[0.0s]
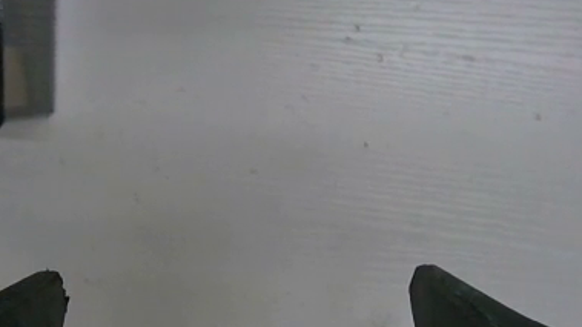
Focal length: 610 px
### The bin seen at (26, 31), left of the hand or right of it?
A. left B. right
A

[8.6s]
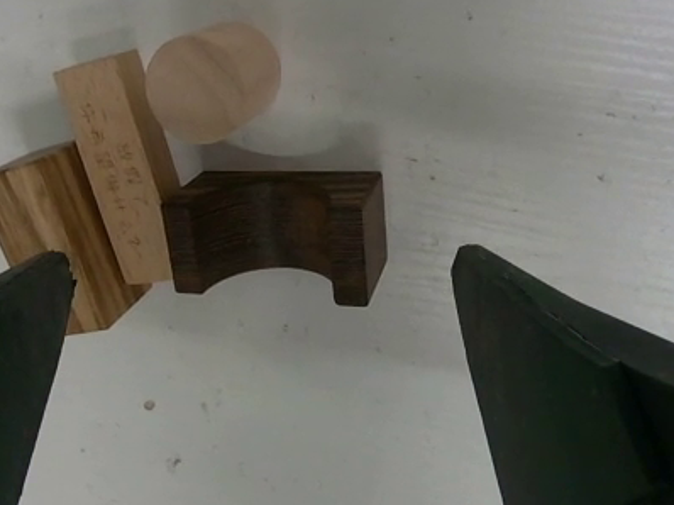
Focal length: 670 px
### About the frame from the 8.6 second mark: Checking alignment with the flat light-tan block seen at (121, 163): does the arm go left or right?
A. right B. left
B

